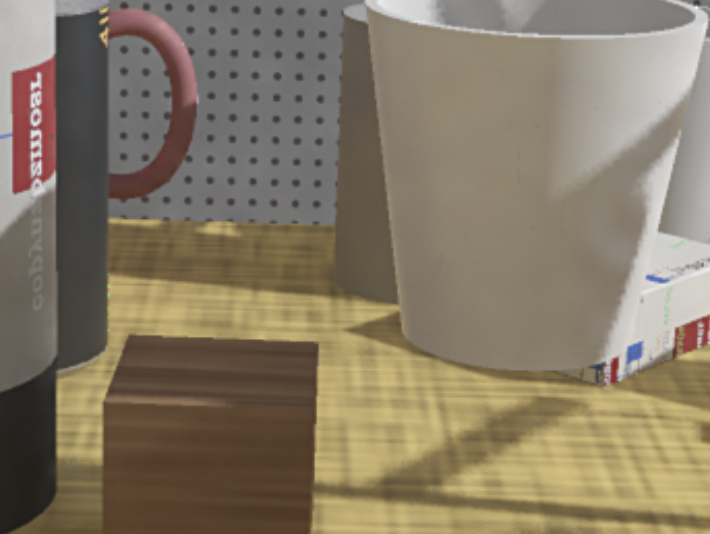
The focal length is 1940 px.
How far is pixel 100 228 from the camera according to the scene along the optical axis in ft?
2.024

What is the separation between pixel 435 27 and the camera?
0.437m

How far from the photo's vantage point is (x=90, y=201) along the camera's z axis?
1.995ft

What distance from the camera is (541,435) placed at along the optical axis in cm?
58.9

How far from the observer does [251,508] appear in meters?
0.470

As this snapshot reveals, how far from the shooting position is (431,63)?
44.1cm

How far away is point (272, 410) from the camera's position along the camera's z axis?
463mm

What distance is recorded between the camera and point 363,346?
2.170ft

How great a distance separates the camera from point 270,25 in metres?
1.113
